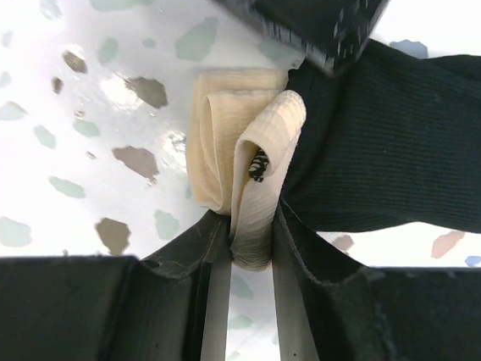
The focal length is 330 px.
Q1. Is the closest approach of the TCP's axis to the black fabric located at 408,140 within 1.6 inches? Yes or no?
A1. no

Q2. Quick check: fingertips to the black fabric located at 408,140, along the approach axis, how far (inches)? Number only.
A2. 0.6

